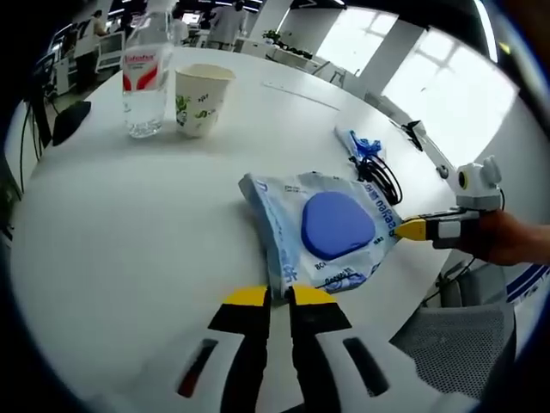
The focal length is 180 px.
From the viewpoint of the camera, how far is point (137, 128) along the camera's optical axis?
14.8 centimetres

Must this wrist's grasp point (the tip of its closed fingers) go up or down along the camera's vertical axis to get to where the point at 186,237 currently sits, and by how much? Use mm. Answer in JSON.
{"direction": "up", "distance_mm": 25}

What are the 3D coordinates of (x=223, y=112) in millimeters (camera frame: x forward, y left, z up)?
(254, 93, 151)

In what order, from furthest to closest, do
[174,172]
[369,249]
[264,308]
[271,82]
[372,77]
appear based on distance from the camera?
[372,77]
[271,82]
[369,249]
[174,172]
[264,308]

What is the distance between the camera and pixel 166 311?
92 millimetres

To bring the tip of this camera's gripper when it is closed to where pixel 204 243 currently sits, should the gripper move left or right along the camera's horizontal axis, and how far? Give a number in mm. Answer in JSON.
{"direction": "left", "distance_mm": 58}

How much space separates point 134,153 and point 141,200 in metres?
0.070

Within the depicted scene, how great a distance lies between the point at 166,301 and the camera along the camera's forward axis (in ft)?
0.314

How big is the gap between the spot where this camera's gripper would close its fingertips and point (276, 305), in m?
0.027

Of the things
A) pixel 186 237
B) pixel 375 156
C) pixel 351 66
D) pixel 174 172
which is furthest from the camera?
pixel 351 66

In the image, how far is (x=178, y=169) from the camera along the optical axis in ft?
0.530

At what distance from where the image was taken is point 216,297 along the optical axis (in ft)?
0.373

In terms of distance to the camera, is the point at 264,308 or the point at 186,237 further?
the point at 186,237

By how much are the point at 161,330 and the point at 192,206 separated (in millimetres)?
107

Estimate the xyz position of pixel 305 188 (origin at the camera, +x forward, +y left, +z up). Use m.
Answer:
(0.200, -0.028, 0.020)

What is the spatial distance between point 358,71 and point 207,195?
12.674ft

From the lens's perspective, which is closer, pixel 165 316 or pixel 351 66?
pixel 165 316

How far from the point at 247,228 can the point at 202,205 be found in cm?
4.6

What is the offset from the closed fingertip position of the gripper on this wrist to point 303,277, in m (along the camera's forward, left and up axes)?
(0.013, -0.021, -0.007)

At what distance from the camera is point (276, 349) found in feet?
0.343

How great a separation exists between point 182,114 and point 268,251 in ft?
0.568

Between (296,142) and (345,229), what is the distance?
16.2 centimetres

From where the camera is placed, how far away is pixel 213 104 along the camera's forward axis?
165mm

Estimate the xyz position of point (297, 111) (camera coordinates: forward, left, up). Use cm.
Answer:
(36.8, -3.9, 21.2)

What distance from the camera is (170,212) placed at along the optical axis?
0.135 meters

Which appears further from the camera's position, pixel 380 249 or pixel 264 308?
pixel 380 249

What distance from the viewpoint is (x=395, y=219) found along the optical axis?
222mm
